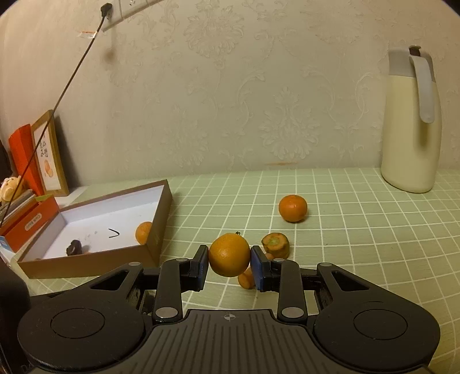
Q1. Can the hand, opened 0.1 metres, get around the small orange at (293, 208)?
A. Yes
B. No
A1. A. Yes

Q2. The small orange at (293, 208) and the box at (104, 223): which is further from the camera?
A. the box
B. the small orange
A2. A. the box

